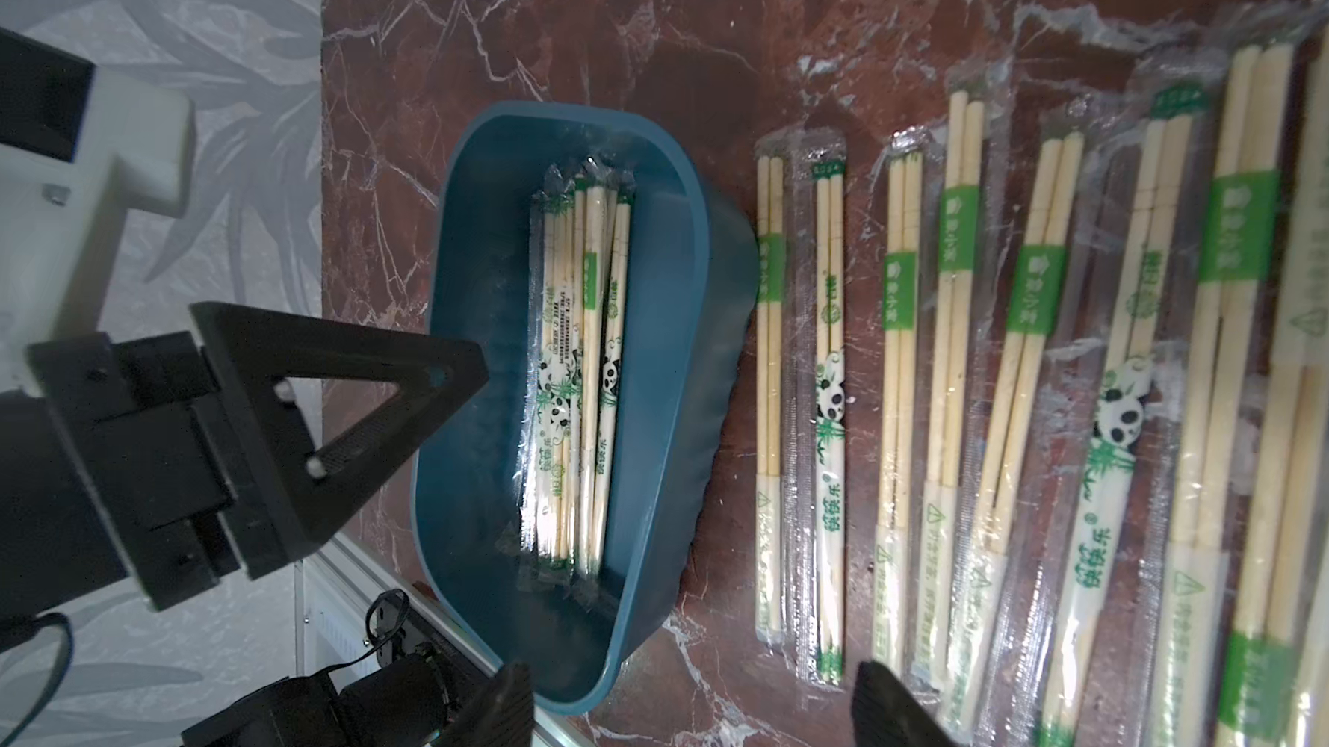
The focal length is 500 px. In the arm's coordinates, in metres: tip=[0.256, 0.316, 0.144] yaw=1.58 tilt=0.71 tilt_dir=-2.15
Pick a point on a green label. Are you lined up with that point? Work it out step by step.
Green label: at (1244, 194)
Spot straight below the gripper: (882, 506)
Gap right in the picture ≈ 0.092 m
Gap up in the picture ≈ 0.098 m
Picture right, in the arm's axes = (cos(yaw), sin(yaw)) = (cos(1.58), sin(1.58)) = (-0.009, 1.000)
Picture up, in the arm's axes = (-sin(yaw), cos(yaw)) = (-1.000, -0.009)
Move = gap right · picture right + gap up · picture up = 0.092 · (-0.009, 1.000) + 0.098 · (-1.000, -0.009) = (-0.099, 0.091) m
Goal = tip + move = (0.256, 0.316) + (-0.099, 0.091) = (0.157, 0.407) m
Length of the move = √((-0.099)² + 0.091²) = 0.134 m
Lined up (within 0.02 m)? 0.134 ≥ 0.02, so no
